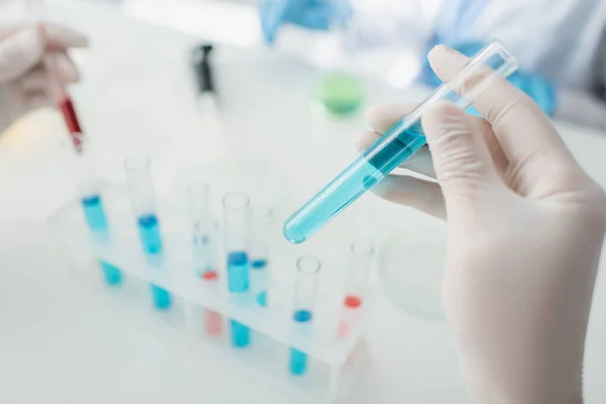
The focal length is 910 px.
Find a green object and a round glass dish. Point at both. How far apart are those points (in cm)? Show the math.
Green object: at (339, 93), depth ≈ 98.7 cm
Round glass dish: at (414, 271), depth ≈ 82.3 cm
Difference in the image plane ≈ 19.1 cm
Depth difference = 98.7 − 82.3 = 16.4 cm
Total distance = √(difference in the image plane² + depth difference²) = √(19.1² + 16.4²) = 25.2 cm
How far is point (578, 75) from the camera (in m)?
1.10
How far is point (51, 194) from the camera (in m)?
0.89
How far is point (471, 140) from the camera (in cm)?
63.9
